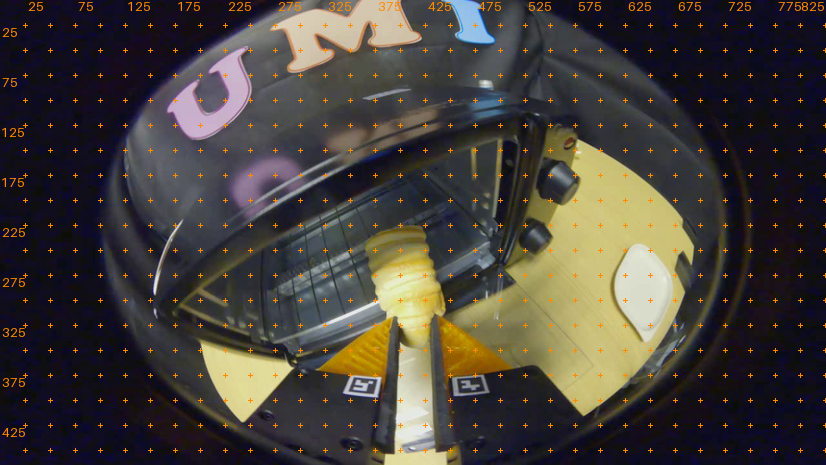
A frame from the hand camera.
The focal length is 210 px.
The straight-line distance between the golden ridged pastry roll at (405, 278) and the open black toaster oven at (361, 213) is 0.178 m.
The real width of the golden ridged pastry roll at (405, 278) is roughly 0.046 m.
